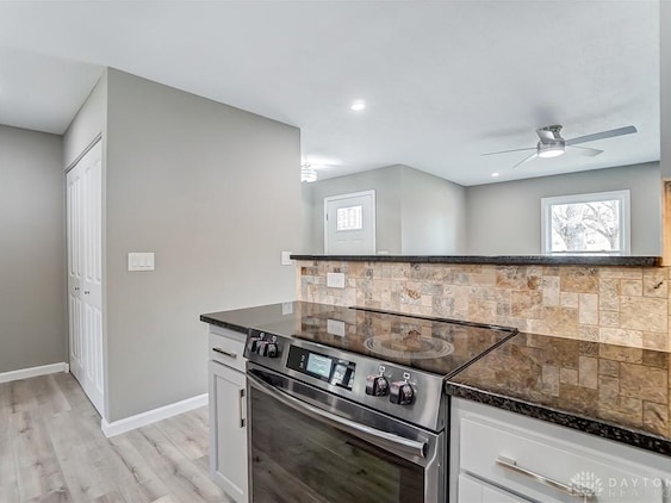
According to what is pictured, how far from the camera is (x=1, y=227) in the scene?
313cm

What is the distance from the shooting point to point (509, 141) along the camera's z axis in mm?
4172

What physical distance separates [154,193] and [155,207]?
0.10m

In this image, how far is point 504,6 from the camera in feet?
6.12

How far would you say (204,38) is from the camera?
6.62ft

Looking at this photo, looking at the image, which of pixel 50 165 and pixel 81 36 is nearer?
pixel 81 36

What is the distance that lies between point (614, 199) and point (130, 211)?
641cm

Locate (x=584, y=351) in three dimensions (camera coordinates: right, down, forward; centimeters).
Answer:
(73, 29, 110)

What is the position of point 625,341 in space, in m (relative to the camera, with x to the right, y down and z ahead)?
(0.87, 0.27, 1.13)

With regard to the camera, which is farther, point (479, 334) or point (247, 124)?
point (247, 124)

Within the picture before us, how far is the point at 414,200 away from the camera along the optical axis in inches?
212

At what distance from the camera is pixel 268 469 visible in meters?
1.29

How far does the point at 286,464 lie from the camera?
3.98 feet

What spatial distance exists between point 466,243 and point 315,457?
6512 mm

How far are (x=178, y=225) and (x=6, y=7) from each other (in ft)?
4.71

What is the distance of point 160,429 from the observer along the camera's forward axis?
235 centimetres

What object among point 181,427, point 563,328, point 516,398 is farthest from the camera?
point 181,427

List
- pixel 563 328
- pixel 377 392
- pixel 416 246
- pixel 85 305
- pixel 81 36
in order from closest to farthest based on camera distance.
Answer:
1. pixel 377 392
2. pixel 563 328
3. pixel 81 36
4. pixel 85 305
5. pixel 416 246

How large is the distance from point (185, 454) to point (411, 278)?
1700 millimetres

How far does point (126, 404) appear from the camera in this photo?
233 cm

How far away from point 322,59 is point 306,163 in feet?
8.70

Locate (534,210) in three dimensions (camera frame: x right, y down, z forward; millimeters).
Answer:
(3363, -699, 6273)

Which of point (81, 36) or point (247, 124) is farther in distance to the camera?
point (247, 124)
